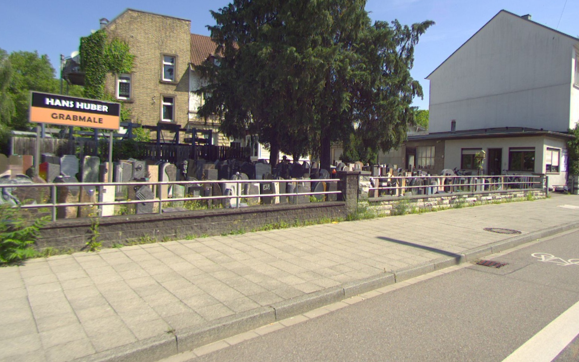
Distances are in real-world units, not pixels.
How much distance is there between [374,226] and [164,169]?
721 centimetres

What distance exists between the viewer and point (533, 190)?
1619 centimetres

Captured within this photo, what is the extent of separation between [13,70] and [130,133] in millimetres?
62599

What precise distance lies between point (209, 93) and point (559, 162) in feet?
74.2

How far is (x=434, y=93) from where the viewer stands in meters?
35.8

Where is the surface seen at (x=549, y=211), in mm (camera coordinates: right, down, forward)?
(8744, 967, 12490)

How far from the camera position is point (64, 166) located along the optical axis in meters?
14.7

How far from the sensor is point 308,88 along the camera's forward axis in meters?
12.9

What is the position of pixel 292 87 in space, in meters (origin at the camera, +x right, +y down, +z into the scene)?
(0.11, -3.11, 12.92)

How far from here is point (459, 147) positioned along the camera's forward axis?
2706cm

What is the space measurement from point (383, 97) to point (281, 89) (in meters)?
3.50

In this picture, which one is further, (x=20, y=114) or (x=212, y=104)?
(x=212, y=104)

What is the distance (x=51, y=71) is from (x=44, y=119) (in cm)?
2318

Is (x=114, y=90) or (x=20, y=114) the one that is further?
(x=114, y=90)

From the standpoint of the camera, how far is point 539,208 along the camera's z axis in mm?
12994

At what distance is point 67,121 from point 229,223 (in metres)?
8.03

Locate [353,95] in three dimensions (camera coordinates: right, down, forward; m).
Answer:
(2.54, -3.28, 14.73)

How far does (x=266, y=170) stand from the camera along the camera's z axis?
1481 cm

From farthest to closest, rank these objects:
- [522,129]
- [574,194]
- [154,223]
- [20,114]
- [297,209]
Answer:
[522,129] → [574,194] → [20,114] → [297,209] → [154,223]

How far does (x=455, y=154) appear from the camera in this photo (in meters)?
27.9

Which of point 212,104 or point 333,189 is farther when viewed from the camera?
point 212,104

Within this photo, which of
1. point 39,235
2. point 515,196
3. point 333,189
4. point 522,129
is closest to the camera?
point 39,235

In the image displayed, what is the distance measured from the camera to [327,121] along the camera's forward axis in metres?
13.8
